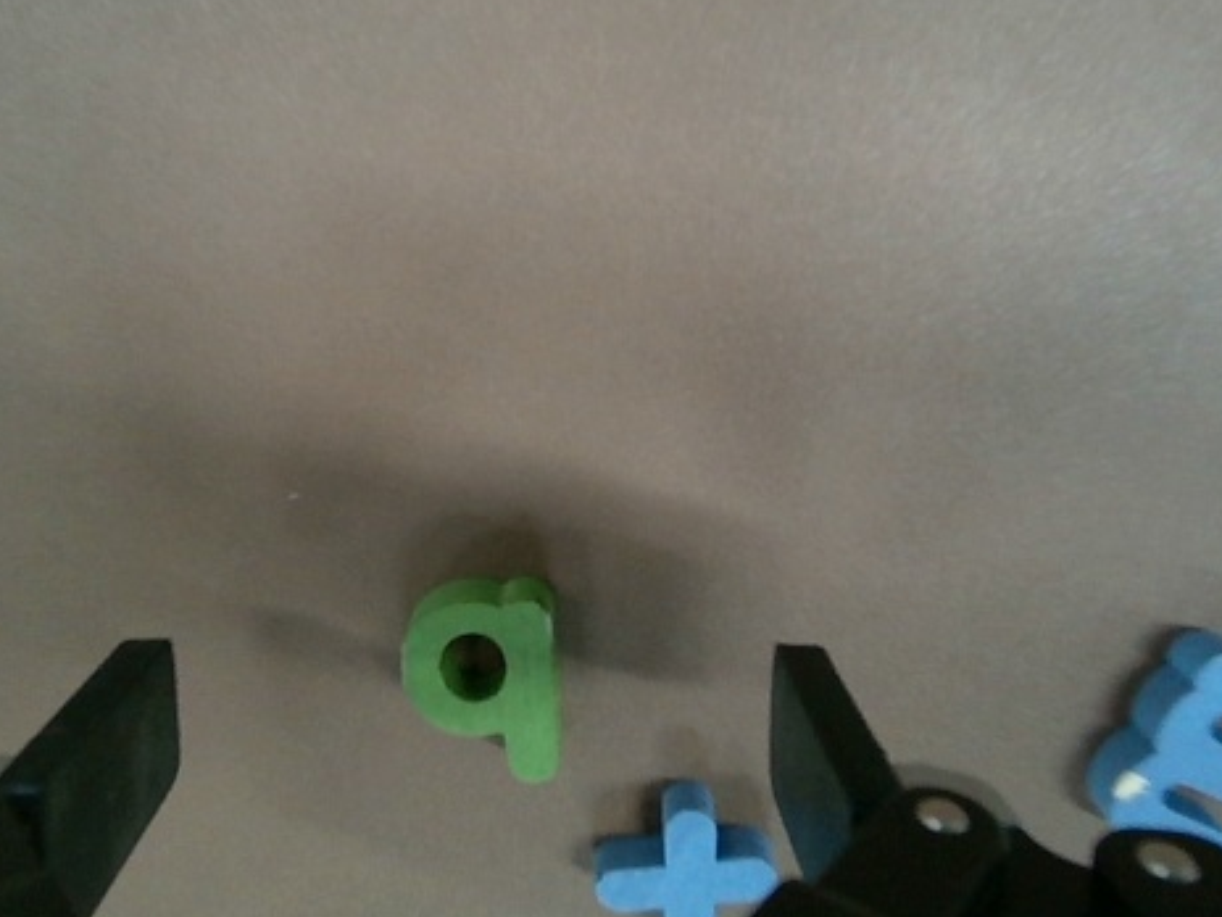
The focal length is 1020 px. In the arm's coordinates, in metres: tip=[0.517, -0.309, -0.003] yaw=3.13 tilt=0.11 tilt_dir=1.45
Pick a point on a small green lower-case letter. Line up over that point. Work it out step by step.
Small green lower-case letter: at (480, 660)
Where the gripper would land: (473, 703)
Error right in the picture ≈ 0.001 m
Error up in the picture ≈ 0.005 m
Picture right, in the arm's axes = (cos(yaw), sin(yaw)) = (cos(3.13), sin(3.13)) = (-1.000, 0.012)
Picture up, in the arm's axes = (-sin(yaw), cos(yaw)) = (-0.012, -1.000)
Move = error right * picture right + error up * picture up = 0.001 * (-1.000, 0.012) + 0.005 * (-0.012, -1.000) = (-0.001, -0.005) m
New position = tip + move = (0.517, -0.309) + (-0.001, -0.005) = (0.516, -0.314) m
Length of the move = sqrt((-0.001)^2 + (-0.005)^2) = 0.005 m
Lined up before the move (within 0.02 m)? 0.005 < 0.02, so yes
